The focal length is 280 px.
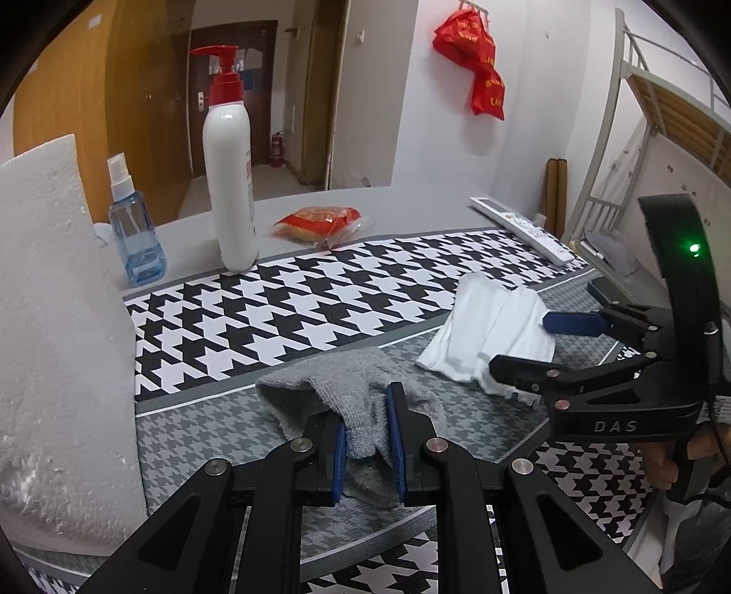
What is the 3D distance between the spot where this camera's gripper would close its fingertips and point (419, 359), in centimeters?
6.2

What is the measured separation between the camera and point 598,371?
10.3cm

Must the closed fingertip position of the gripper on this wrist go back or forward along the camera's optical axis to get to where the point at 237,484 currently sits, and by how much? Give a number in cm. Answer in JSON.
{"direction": "back", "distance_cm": 6.8}

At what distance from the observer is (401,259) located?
0.270 m

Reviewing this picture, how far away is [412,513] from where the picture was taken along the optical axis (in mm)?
113

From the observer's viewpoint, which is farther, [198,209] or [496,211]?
[198,209]

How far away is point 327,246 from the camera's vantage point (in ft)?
0.894

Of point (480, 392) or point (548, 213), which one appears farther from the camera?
point (548, 213)

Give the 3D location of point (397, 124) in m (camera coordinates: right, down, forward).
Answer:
(0.135, -0.865, 1.045)

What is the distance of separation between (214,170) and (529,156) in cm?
200.2

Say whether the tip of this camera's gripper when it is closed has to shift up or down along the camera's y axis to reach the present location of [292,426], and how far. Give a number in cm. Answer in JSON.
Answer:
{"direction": "down", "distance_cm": 2.0}

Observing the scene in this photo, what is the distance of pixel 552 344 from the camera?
0.640 ft

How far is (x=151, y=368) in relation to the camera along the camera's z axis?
5.93 inches

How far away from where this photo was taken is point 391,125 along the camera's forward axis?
1.088 metres

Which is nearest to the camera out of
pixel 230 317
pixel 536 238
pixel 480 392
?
pixel 480 392

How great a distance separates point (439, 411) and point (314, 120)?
8.965 feet

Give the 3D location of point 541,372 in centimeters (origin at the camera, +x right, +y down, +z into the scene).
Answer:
(9.4, 2.9, 12.9)

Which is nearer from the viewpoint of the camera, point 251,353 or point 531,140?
point 251,353

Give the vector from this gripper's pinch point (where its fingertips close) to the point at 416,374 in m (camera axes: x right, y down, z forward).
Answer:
(0.032, 0.002, 0.045)

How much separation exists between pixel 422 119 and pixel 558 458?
4.456ft

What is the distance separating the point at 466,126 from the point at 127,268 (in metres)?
1.519

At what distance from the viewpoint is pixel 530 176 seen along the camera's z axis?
5.152 ft

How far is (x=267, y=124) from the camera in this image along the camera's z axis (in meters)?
2.724

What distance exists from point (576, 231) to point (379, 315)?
149.4cm

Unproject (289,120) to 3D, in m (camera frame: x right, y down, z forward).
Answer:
(-0.879, -2.217, 2.508)

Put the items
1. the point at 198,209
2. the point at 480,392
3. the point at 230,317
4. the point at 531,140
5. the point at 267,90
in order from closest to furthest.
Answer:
1. the point at 480,392
2. the point at 230,317
3. the point at 531,140
4. the point at 198,209
5. the point at 267,90

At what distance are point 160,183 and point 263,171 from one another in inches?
64.69
